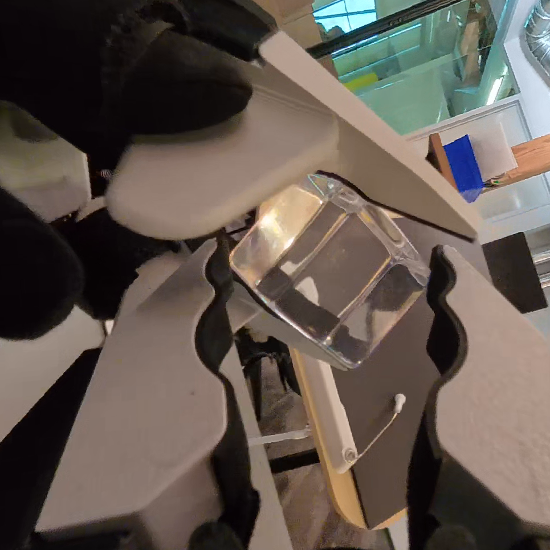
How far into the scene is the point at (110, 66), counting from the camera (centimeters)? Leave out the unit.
8.6
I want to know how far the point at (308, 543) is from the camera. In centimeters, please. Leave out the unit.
257.3
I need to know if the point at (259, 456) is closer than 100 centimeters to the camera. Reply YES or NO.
YES
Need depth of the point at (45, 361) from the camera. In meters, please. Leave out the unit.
0.363
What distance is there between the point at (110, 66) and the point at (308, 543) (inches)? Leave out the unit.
116.5
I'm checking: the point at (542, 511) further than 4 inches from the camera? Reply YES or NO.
NO
